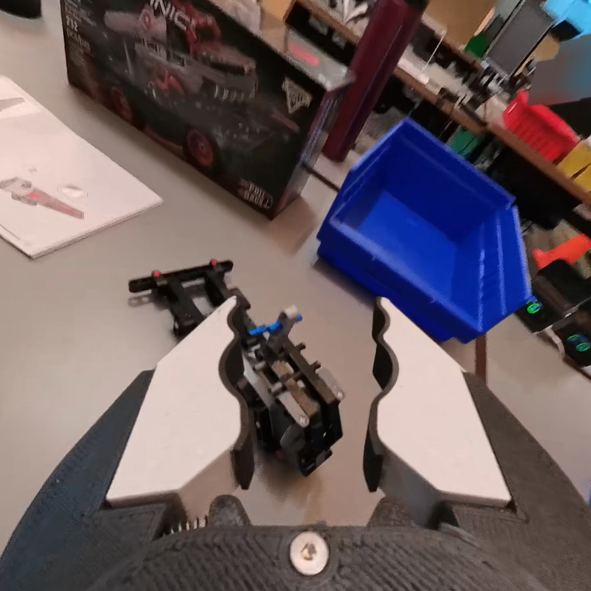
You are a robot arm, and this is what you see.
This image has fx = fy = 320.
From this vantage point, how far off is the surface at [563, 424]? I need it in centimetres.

38.3 cm.

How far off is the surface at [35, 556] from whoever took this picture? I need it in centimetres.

5.0 cm.

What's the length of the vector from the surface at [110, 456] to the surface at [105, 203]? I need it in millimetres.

285 mm.

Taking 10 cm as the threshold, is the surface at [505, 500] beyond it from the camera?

No.

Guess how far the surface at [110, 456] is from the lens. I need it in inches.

2.6 in.

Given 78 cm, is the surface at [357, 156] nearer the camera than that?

Yes.

